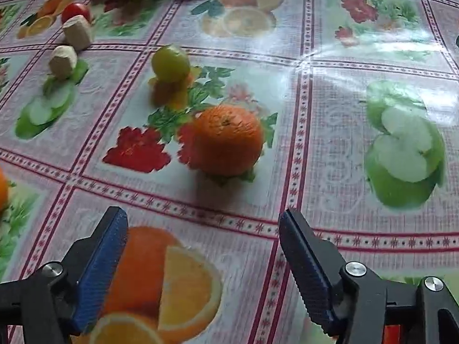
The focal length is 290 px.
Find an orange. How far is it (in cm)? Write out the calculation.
Position in the image: (227, 134)
Edges: (227, 104), (227, 176)
Size in pixels = 176 - 104 = 72 px
Physical size ≈ 3.5 cm
Distance from the camera = focal length × physical size / size in pixels = 290 × 3.5 / 72 = 14.1 cm
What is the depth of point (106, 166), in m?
0.17
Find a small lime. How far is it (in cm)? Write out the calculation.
Position in the image: (169, 59)
Edges: (152, 68), (189, 59)
Size in pixels = √((189 - 152)² + (68 - 59)²) = 38 px
Physical size ≈ 2.6 cm
Distance from the camera = focal length × physical size / size in pixels = 290 × 2.6 / 38 = 19.8 cm
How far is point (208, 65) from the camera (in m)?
0.20
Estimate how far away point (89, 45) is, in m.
0.24
